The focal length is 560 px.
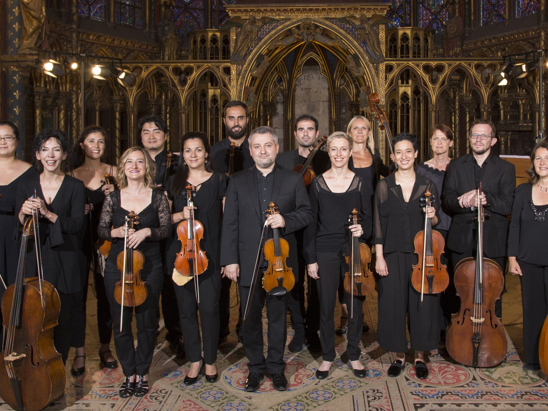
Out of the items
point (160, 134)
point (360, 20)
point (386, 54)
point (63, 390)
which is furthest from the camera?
point (386, 54)

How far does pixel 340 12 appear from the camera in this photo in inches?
383

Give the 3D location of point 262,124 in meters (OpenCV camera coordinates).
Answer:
(-0.25, -1.78, 12.21)

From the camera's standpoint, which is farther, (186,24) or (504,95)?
(186,24)

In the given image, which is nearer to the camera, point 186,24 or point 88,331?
point 88,331

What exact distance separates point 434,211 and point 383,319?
797 millimetres

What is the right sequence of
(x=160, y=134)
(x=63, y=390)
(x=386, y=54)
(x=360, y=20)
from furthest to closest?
1. (x=386, y=54)
2. (x=360, y=20)
3. (x=160, y=134)
4. (x=63, y=390)

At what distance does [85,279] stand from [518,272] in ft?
9.33

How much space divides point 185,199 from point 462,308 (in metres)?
1.88

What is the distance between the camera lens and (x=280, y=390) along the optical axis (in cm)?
347

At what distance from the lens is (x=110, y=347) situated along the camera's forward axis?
13.5ft

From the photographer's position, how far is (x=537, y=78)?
989 centimetres

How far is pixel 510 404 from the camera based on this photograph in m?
3.28

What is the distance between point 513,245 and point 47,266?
2915 millimetres

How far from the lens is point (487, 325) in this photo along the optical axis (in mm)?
3565

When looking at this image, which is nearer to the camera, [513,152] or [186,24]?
[513,152]

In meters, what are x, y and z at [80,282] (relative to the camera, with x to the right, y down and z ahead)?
(-1.20, 0.48, 3.47)

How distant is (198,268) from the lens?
10.7 ft

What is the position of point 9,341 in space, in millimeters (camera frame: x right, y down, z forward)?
(-1395, 717, 2962)

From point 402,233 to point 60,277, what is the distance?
213 cm

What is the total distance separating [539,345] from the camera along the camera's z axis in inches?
140

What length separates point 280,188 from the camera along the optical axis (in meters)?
3.45

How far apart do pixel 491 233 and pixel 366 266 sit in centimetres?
97
